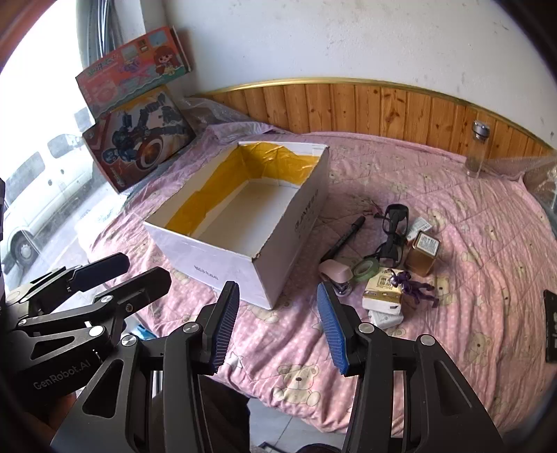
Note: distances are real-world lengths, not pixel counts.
[request] If I drew a straight line from the point at (x=284, y=363) to the point at (x=374, y=279), how long would it be?
[reply] 16.6 cm
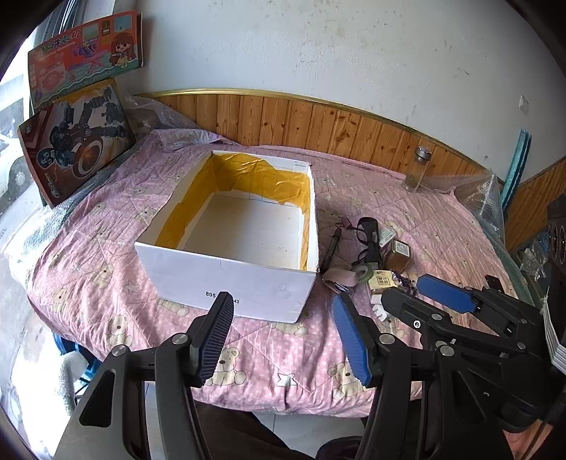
[request] If I drew a straight line from the point at (x=344, y=334) to the point at (x=179, y=185), how long would it be?
[reply] 34.3 cm
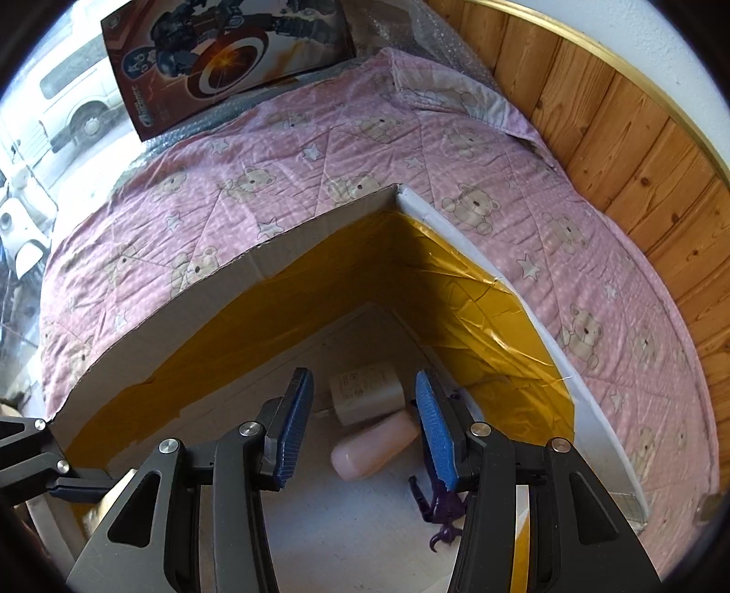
[request] If I drew a straight line from the point at (x=535, y=277) to the point at (x=339, y=267), how long would it be?
[reply] 20.6 cm
